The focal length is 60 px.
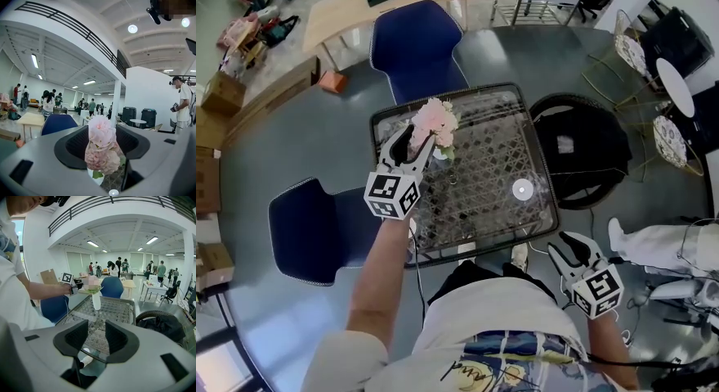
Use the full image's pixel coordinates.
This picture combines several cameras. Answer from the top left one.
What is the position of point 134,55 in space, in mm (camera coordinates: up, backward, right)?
(3591, -3553, 2996)

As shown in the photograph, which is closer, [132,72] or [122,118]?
[122,118]

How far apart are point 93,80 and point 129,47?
12.639 feet

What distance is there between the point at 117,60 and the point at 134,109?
105.14 inches

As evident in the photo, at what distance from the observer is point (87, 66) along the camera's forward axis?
217.7 centimetres

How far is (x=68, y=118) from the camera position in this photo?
616 millimetres

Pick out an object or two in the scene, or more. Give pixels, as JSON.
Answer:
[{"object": "flowers", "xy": [102, 144]}, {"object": "vase", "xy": [96, 181]}]

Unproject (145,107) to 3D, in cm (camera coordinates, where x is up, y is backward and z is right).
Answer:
(-43.2, -218.7, 224.3)

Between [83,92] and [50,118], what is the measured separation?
5.165 meters

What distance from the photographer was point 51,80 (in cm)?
417.3

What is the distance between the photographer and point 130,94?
282.8 cm

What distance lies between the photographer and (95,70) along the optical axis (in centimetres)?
248.9

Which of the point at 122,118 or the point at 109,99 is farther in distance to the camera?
the point at 109,99

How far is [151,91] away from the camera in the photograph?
84.88 inches

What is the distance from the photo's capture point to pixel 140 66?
439.7 cm

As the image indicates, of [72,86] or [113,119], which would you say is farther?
[72,86]

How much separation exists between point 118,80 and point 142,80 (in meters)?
1.354

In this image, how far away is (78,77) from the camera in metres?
3.442
